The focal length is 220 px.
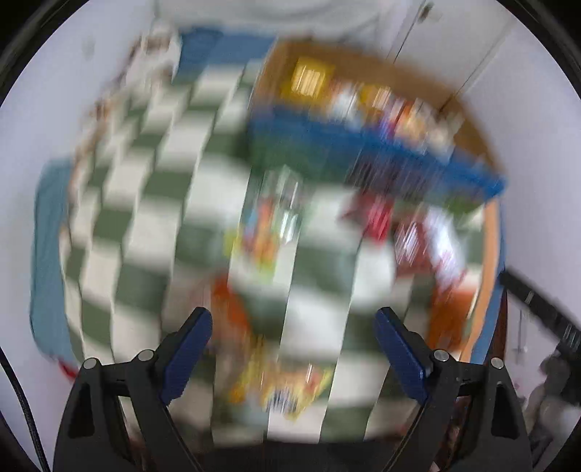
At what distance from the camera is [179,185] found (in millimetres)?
274

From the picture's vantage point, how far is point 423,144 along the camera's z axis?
273 mm

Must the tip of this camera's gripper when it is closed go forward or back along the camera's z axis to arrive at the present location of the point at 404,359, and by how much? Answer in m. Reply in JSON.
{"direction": "back", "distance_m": 0.057}

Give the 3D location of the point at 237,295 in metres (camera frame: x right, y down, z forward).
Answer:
(-0.061, 0.056, 0.244)

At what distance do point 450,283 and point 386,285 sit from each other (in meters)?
0.111

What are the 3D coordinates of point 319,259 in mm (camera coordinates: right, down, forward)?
(33, 16, 259)

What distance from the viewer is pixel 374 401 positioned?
0.242 metres

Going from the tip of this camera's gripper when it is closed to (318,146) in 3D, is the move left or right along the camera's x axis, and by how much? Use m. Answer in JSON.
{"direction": "right", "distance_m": 0.026}

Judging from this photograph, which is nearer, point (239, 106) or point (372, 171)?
point (372, 171)

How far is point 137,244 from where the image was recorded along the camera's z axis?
254mm

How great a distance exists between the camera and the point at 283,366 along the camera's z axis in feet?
0.762

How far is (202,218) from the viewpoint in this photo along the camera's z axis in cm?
26.9

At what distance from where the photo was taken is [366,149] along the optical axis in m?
0.189

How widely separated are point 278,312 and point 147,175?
0.888ft

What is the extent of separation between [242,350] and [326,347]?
9.8 centimetres

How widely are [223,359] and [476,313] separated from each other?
392 millimetres

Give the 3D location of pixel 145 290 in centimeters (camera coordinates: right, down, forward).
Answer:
(-19.2, 5.9, 24.5)

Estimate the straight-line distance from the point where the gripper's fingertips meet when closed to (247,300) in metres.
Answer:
0.129

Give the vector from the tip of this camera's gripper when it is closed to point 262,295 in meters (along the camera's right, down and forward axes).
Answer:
(-0.032, 0.021, 0.118)

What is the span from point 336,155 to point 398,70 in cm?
26.1

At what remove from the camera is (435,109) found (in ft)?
1.025

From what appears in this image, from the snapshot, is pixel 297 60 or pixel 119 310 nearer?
pixel 119 310

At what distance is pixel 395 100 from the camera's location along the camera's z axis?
0.309m

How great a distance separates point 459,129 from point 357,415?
0.496m

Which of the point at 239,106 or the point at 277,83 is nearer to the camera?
the point at 277,83
